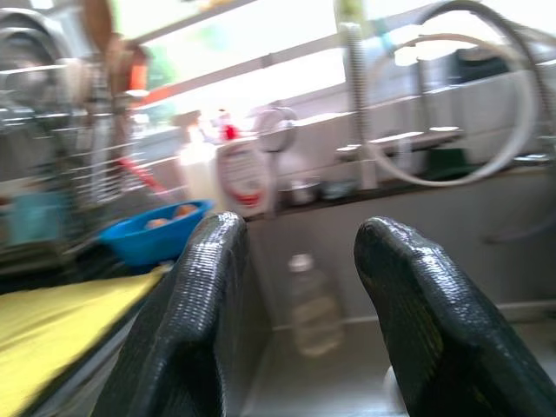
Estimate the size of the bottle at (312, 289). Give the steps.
Real size: about 16.1 cm
Edge pixels: (309, 253), (320, 355)
Size in the image = sqrt((320 - 309)^2 + (355 - 253)^2) = 103 px
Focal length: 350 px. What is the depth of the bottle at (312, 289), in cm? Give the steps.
Distance = focal length * real size / size in the image = 350 * 16.1 / 103 = 54.7 cm
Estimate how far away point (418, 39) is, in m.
0.482
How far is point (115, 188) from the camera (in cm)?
57.6
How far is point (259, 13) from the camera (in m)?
0.638
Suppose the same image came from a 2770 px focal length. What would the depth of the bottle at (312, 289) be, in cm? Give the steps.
Distance = focal length * real size / size in the image = 2770 * 16.1 / 103 = 433.0 cm
